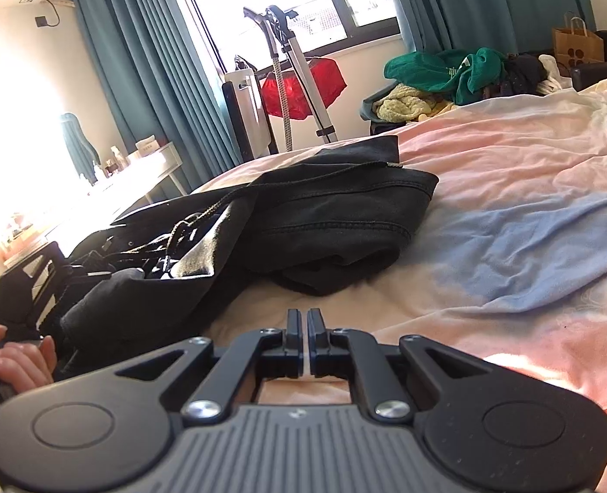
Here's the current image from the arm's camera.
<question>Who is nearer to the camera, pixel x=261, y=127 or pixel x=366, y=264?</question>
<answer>pixel x=366, y=264</answer>
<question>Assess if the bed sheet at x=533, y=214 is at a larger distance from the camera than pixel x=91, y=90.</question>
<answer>no</answer>
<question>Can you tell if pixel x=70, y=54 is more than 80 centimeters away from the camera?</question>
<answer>yes</answer>
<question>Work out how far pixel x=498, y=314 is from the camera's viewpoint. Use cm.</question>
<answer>23.6 centimeters</answer>
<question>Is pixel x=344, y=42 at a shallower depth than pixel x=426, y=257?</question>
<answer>no</answer>
